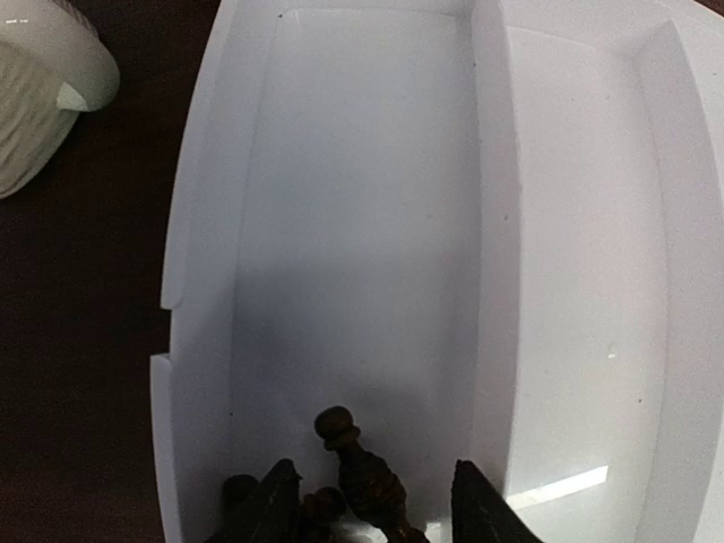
Operator: Would the spot at column 569, row 144 be more than 20 centimeters from the camera in this shot?
Robot: No
Operator: At what distance from the camera does the spot at column 122, row 325 appear? Use a full sentence.
Robot: The distance from the camera to the spot at column 122, row 325 is 11.5 centimeters.
Operator: How far from the camera would you say the spot at column 695, row 291 is? Use a full sentence.
Robot: By my estimate, the spot at column 695, row 291 is 10.5 centimeters from the camera.
Operator: Checking: how far is the spot at column 129, row 515 from my camera right now? Use a full sentence.
Robot: The range from the camera to the spot at column 129, row 515 is 10.8 centimeters.
Operator: depth from camera for the spot at column 91, row 411
Use a full sentence.
Robot: In this image, the depth of the spot at column 91, row 411 is roughly 11.2 centimeters.
Operator: So how far away from us is the spot at column 544, row 68 in this picture? Use a full sentence.
Robot: In this image, the depth of the spot at column 544, row 68 is roughly 12.3 centimeters.
